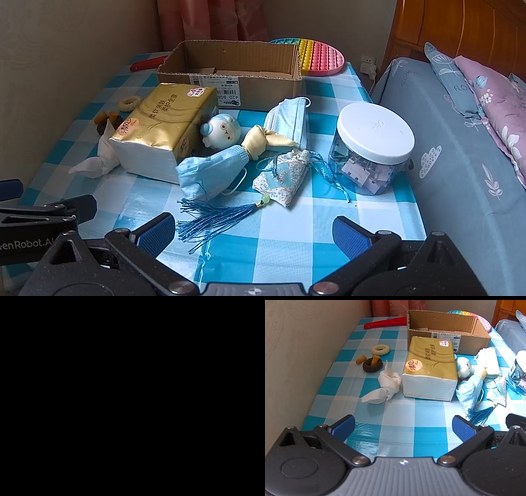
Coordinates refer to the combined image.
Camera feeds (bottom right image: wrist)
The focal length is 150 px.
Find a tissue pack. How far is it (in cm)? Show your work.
Position in the image: (430, 367)
Edge pixels: (404, 365), (456, 371)
Size in the image = sqrt((456 - 404)^2 + (371 - 365)^2) = 52 px
Real size: about 9.3 cm
Distance = focal length * real size / size in the image = 150 * 9.3 / 52 = 26.8 cm
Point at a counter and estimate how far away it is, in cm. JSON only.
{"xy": [389, 422], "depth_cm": 25.1}
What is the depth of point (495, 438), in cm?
8.1
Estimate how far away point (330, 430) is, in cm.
9.6
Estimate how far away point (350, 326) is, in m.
0.472
